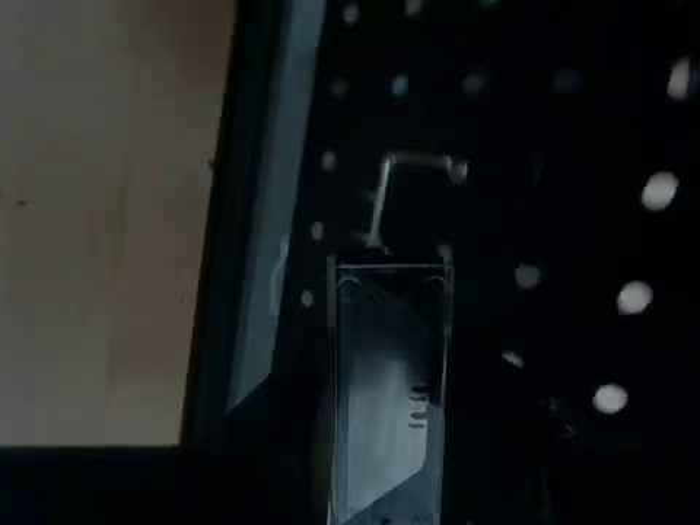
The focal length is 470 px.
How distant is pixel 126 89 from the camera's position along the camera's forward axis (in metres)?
0.20

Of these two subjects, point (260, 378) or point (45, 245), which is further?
point (260, 378)

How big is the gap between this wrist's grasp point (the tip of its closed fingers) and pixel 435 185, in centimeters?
9.4

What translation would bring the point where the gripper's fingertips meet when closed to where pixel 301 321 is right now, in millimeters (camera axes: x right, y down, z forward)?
(-33, 9, 120)

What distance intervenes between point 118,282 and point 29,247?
3.9cm

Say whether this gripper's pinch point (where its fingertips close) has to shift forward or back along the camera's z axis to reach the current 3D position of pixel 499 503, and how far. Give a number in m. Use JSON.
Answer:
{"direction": "back", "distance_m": 0.037}

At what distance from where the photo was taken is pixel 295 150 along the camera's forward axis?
9.18 inches

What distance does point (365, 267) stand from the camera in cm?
9.8

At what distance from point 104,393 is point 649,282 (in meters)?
0.22

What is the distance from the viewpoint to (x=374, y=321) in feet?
0.33

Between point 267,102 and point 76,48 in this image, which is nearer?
point 76,48

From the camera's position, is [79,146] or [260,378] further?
[260,378]

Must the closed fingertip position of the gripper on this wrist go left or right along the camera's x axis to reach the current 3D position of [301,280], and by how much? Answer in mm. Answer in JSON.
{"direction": "left", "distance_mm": 33}

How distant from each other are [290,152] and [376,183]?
0.06 metres

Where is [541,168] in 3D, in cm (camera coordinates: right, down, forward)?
(6.5, -3.2, 16.1)

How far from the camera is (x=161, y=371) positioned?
236 mm

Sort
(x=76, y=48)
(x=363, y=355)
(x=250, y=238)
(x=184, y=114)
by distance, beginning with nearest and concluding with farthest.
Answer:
(x=363, y=355)
(x=76, y=48)
(x=184, y=114)
(x=250, y=238)

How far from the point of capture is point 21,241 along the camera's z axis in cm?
18.1

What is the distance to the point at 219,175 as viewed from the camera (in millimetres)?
238

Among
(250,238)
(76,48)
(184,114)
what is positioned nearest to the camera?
(76,48)

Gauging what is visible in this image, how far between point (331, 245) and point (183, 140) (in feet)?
0.28

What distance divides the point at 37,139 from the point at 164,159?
51 millimetres

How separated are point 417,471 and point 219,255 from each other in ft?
0.54

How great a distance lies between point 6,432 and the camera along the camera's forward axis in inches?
7.46

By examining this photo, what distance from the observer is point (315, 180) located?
0.22m

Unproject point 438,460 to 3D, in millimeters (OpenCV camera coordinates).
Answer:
(20, 45, 107)

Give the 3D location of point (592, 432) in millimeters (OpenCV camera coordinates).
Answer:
(31, 22, 61)
